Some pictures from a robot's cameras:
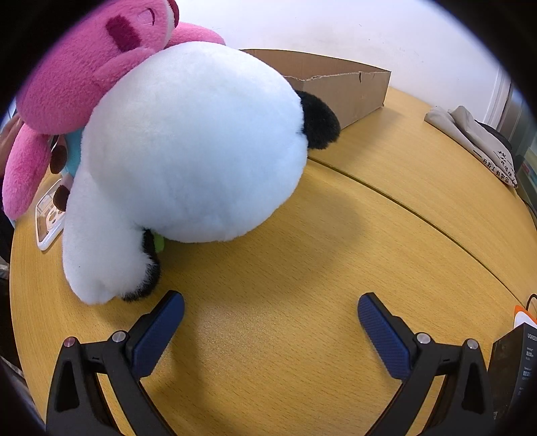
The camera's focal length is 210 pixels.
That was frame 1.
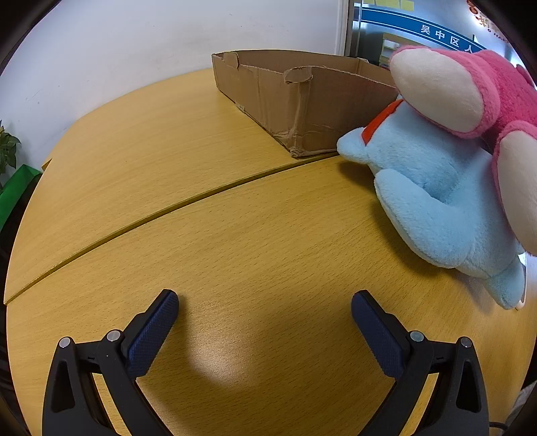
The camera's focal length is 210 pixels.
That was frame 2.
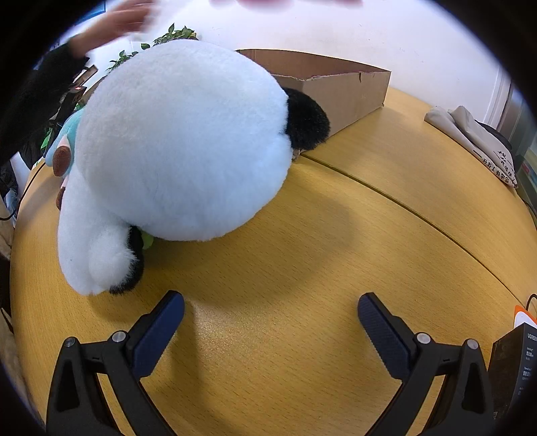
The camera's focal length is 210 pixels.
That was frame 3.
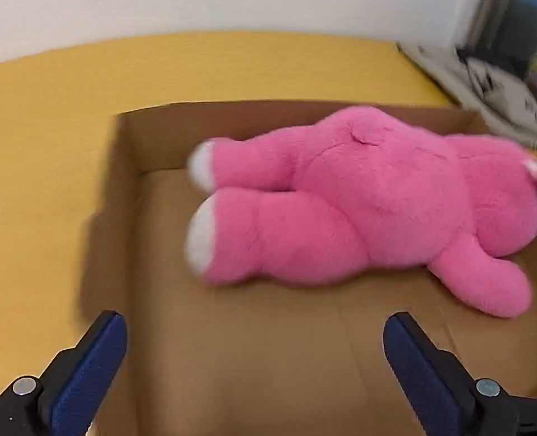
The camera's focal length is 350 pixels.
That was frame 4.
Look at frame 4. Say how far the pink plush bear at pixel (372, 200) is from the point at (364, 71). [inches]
Just about 18.5 inches.
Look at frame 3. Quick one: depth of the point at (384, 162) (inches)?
Estimated at 7.9 inches.
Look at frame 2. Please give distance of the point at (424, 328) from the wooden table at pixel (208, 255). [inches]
Around 7.0 inches, point to point.
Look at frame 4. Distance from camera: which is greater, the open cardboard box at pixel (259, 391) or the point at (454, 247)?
Looks like the point at (454, 247).
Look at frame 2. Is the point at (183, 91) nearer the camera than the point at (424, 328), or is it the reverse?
Going with the point at (424, 328).
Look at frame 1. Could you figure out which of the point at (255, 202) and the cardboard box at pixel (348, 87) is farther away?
Farther: the cardboard box at pixel (348, 87)
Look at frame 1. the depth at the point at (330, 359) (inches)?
The depth is 3.7 inches.
